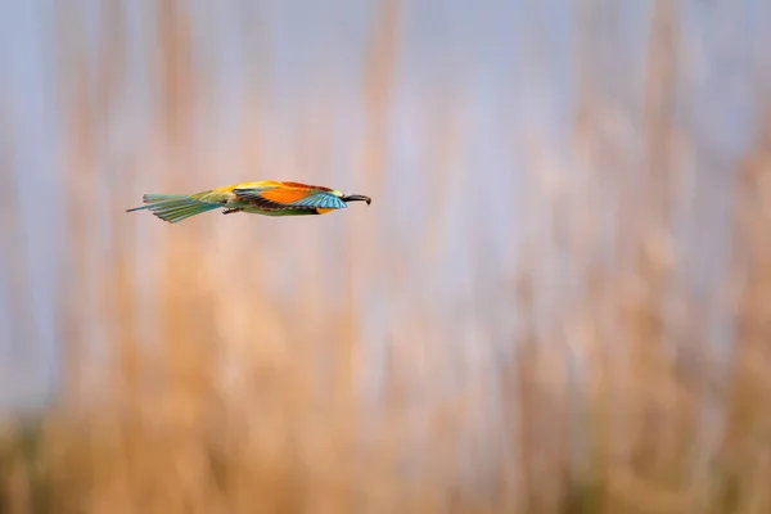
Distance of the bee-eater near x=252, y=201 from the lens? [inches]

Its depth is about 63.4 in.

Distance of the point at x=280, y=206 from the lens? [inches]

Its depth is about 62.4 in.

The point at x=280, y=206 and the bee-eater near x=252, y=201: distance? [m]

Around 0.043 m, point to point.

